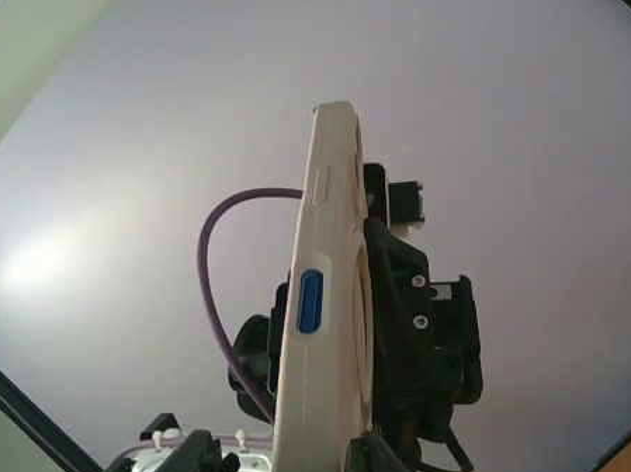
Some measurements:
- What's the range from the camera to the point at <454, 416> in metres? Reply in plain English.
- Roughly 0.782 meters from the viewpoint.
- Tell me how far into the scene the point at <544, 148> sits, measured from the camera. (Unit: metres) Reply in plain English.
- The point at <544, 148> sits about 0.763 meters away.
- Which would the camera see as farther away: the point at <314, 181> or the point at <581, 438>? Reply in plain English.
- Farther: the point at <581, 438>
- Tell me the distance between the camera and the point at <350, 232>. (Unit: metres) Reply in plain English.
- That's 0.149 meters.
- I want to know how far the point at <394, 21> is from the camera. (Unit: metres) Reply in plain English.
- Roughly 0.769 meters.
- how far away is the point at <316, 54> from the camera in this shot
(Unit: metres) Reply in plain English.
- About 0.776 meters.
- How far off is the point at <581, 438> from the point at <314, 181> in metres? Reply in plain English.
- It comes to 0.773 meters.
